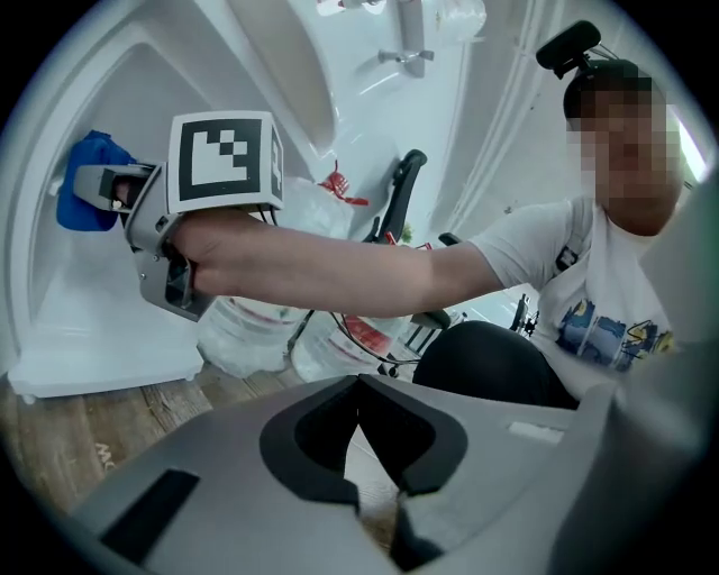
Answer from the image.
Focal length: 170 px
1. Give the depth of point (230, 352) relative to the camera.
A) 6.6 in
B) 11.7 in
B
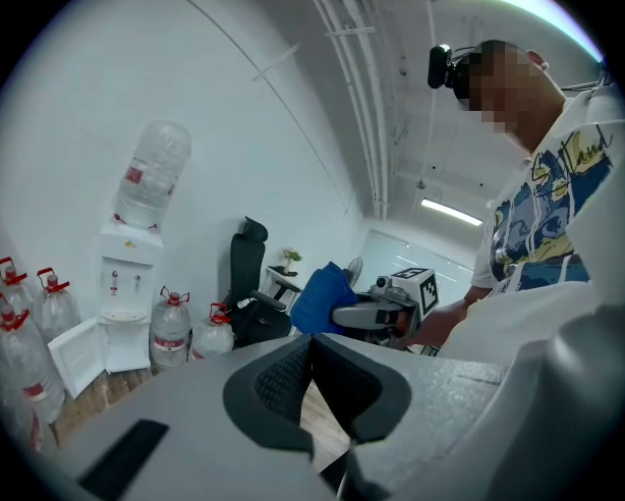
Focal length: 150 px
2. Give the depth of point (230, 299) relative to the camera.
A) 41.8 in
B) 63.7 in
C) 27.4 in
A
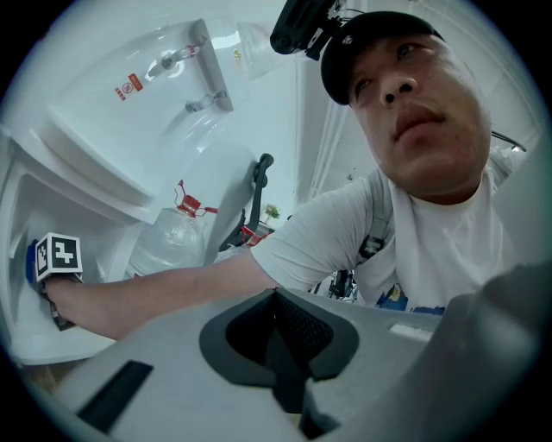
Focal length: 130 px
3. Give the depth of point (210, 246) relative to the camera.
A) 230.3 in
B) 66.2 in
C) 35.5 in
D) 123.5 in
C
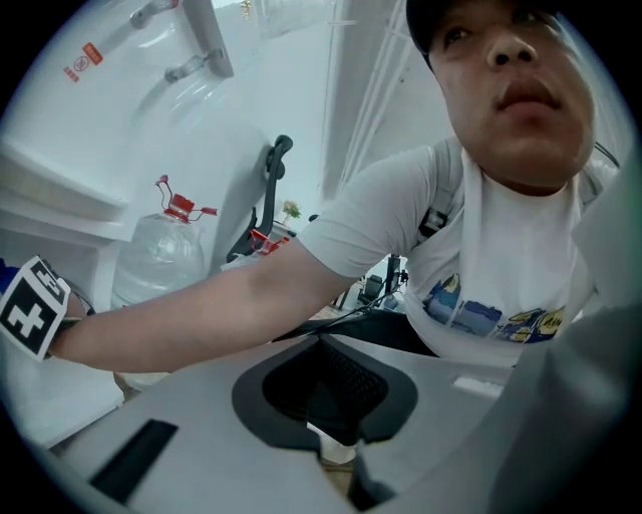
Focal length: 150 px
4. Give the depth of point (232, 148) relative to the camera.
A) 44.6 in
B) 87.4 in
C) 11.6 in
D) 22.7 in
D
